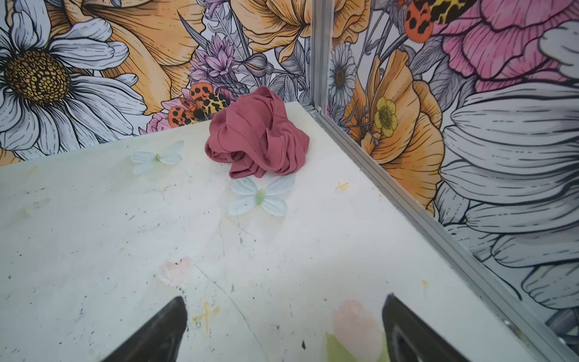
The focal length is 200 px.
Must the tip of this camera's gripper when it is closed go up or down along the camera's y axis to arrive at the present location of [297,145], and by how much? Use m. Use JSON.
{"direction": "up", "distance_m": 0.118}

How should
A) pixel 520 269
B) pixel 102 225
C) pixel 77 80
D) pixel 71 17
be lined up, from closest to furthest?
1. pixel 520 269
2. pixel 102 225
3. pixel 71 17
4. pixel 77 80

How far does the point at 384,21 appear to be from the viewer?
313 millimetres

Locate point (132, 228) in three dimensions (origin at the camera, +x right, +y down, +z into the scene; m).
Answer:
(-0.210, 0.049, 0.282)

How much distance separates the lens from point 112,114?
17.88 inches

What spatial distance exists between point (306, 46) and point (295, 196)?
386 millimetres

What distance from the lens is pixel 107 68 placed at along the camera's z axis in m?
0.405

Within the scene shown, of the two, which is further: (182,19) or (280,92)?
(280,92)

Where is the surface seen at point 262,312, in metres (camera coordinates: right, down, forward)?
(-0.021, 0.110, 0.197)

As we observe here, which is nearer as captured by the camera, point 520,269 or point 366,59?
point 520,269

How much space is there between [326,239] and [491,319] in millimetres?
158

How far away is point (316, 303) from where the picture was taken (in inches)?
7.83

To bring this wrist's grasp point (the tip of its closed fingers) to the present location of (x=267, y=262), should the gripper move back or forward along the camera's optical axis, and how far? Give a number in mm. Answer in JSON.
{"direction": "forward", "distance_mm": 138}

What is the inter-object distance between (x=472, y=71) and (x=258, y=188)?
28.8 cm

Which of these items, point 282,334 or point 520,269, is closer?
point 282,334

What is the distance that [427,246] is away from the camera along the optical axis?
9.06 inches

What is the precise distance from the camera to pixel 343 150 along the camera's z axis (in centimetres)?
39.5

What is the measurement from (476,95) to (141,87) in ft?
1.884

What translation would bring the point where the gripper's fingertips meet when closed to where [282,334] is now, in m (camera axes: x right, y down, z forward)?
(0.000, 0.071, 0.089)

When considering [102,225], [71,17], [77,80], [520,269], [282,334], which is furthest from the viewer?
[77,80]

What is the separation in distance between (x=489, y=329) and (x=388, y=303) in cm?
17.1

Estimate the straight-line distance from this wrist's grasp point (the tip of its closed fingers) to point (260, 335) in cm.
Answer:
11.6

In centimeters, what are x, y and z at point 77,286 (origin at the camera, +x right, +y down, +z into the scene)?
(-23.5, 10.1, 23.0)

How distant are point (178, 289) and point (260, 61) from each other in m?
0.468

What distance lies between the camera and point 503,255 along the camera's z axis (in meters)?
0.233

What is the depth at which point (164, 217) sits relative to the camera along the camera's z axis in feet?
0.955

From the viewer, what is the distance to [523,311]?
21.5cm
